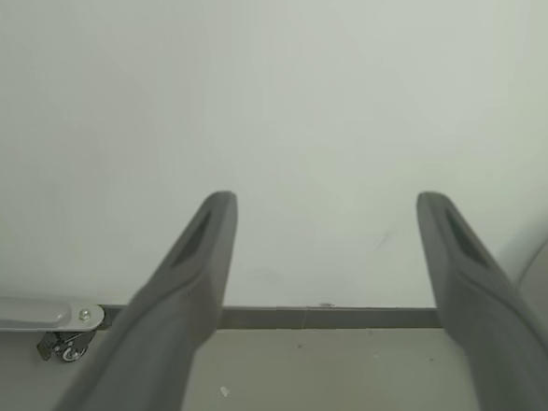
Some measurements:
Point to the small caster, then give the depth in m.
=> [64, 348], 0.67 m
